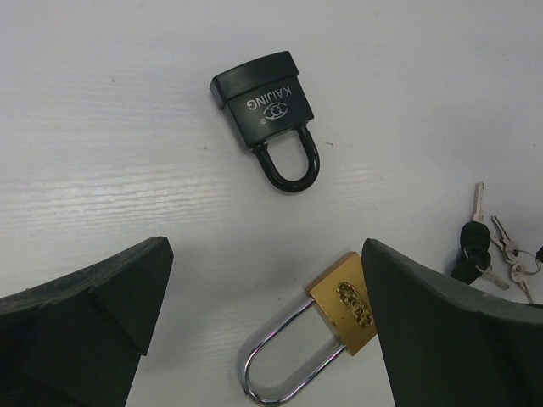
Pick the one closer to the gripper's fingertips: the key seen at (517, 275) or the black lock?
the black lock

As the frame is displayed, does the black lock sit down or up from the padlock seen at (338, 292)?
up

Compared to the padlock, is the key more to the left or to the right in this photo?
right

